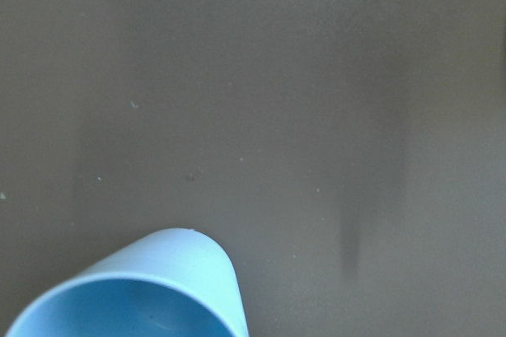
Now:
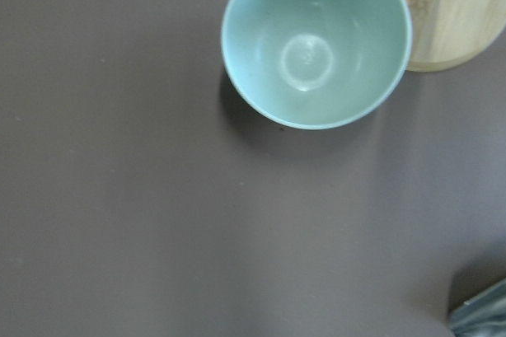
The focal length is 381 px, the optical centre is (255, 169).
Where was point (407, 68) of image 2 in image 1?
out of view
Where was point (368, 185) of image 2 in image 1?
out of view
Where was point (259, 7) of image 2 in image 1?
out of view
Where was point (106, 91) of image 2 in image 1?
[306, 46]
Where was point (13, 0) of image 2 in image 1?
out of view
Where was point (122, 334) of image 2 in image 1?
out of view
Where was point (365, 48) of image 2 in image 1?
out of view
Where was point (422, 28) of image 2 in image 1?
out of view
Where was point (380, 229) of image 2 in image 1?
out of view
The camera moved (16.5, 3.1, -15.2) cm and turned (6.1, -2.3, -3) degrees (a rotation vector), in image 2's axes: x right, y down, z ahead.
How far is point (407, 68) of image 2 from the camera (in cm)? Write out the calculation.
Same point in image 1: out of view, so can't triangulate
Depth by eye: about 32.4 cm
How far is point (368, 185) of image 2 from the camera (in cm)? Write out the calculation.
Same point in image 1: out of view, so can't triangulate
Depth by eye: about 32.8 cm
